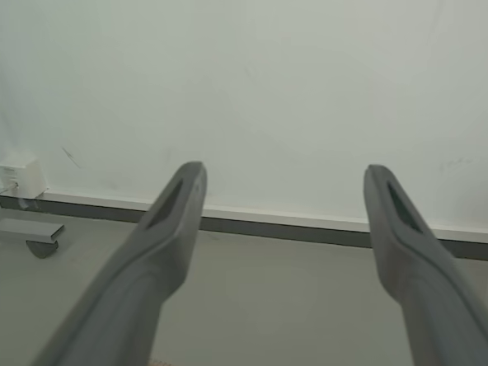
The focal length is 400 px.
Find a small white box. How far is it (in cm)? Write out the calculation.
Position in the image: (17, 170)
Opposite edges: (15, 153), (27, 197)
Apparent size = √((27 - 15)² + (197 - 153)²) = 46 px
Physical size ≈ 10.8 cm
Depth = focal length · physical size / apparent size = 400 · 10.8 / 46 = 93.9 cm
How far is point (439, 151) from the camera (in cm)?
70.4
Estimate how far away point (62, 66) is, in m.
0.82
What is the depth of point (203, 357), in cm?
64.3
